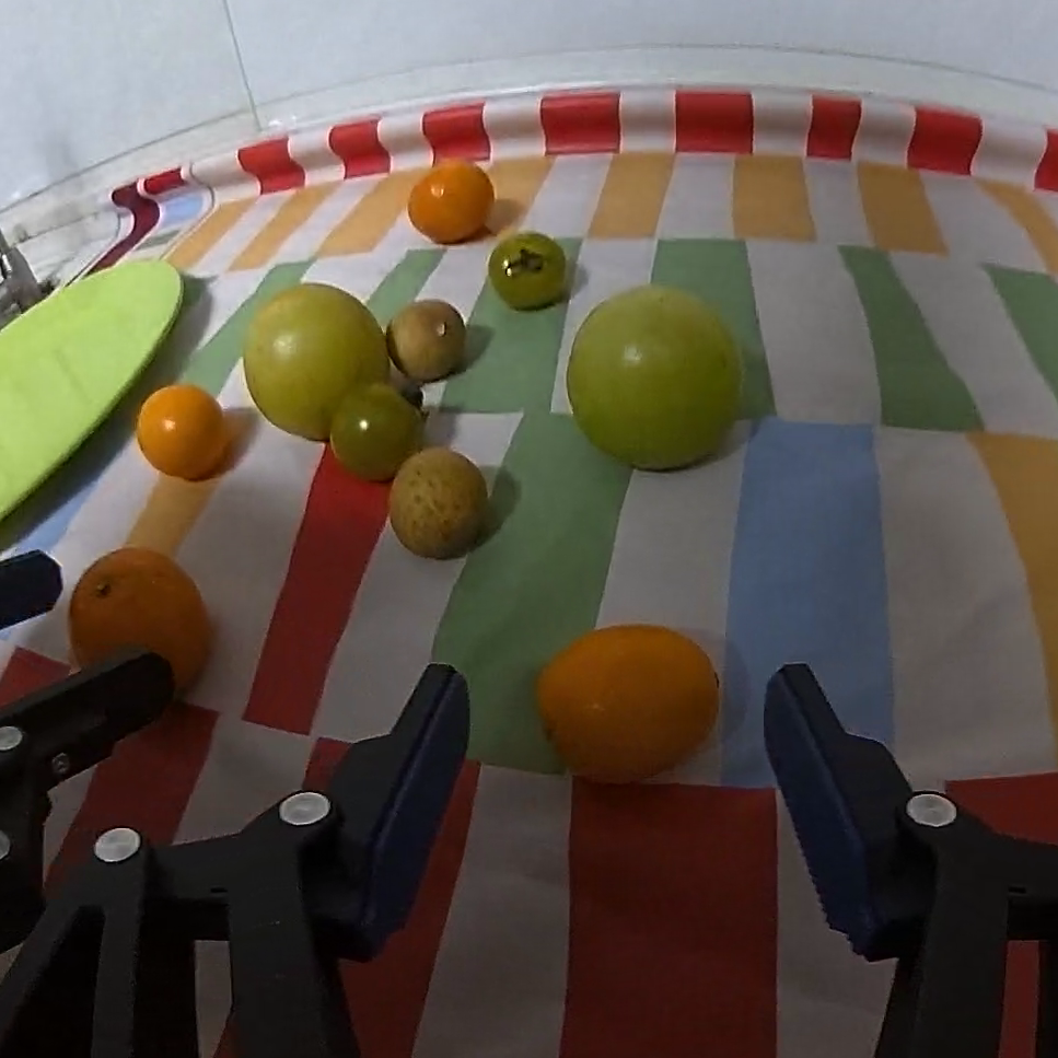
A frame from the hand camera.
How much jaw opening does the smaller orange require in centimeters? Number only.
3.5
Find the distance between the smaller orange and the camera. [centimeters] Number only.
12.0
